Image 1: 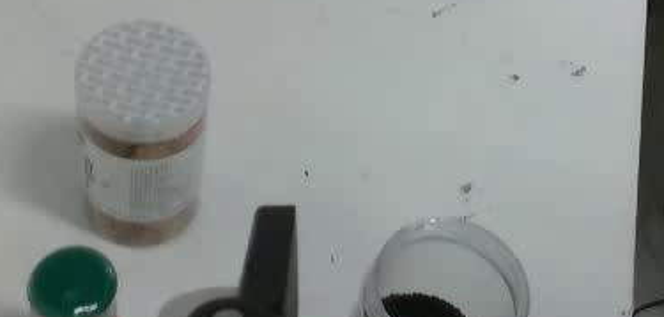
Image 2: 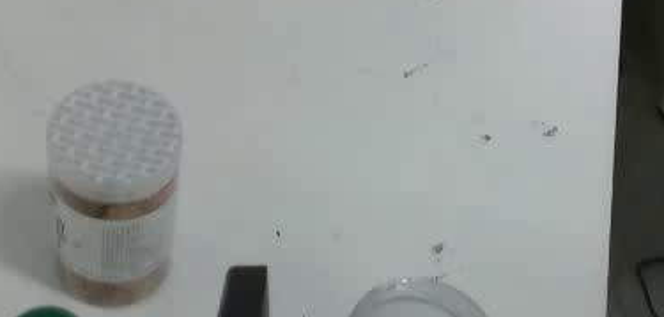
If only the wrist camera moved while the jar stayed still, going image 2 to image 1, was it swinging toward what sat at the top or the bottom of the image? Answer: the bottom
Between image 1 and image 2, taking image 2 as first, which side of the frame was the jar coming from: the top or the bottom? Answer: the bottom
